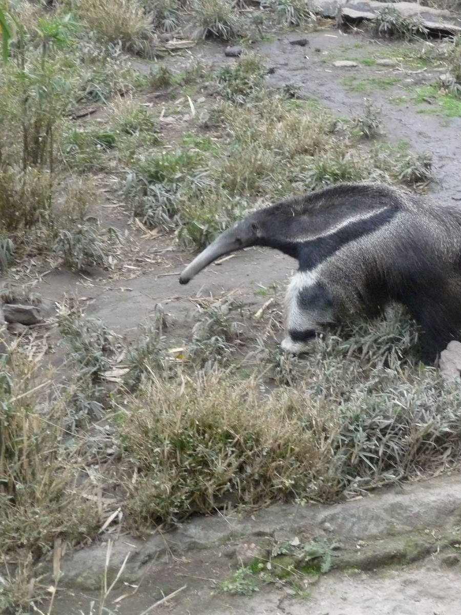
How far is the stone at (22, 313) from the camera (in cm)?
733.7
